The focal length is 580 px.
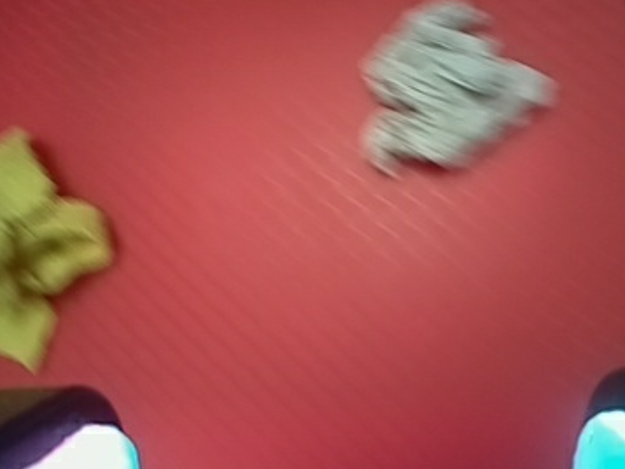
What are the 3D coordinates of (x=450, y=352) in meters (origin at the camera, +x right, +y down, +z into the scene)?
(0.056, 0.048, 0.235)

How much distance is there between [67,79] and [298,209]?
0.136m

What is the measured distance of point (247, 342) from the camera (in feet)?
0.826

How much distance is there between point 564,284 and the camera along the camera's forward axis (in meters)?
0.230

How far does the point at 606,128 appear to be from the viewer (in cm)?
23.2

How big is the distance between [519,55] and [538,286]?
0.323 ft

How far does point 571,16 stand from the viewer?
0.240m

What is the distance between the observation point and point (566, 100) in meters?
0.236

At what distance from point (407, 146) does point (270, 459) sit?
143 mm

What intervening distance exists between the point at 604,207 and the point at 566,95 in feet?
0.163

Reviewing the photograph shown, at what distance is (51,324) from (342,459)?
0.146m

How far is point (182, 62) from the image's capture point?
0.271 m

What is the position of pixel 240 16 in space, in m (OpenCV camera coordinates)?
(-0.034, -0.102, 0.268)

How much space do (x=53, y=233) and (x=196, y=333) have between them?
0.243 ft

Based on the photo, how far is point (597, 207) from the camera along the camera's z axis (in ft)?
0.756

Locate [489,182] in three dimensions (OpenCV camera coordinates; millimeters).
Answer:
(74, -21, 239)

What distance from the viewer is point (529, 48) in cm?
24.1

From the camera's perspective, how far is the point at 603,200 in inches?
9.07
